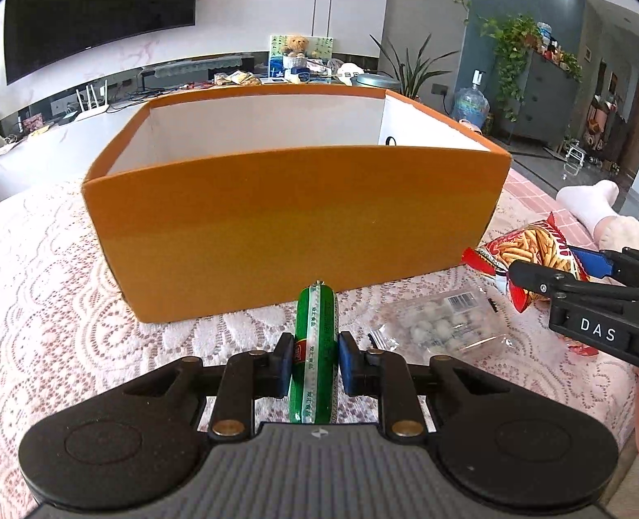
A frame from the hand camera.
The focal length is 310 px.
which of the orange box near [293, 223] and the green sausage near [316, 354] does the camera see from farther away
The orange box.
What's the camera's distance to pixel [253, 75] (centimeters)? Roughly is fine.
151 centimetres.
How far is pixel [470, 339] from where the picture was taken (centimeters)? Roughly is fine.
18 centimetres.
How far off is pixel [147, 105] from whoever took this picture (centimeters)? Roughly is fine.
25 centimetres.
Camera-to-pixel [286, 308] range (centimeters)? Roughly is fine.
21 centimetres.
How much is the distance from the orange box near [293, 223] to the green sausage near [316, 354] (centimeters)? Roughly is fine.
8 centimetres.
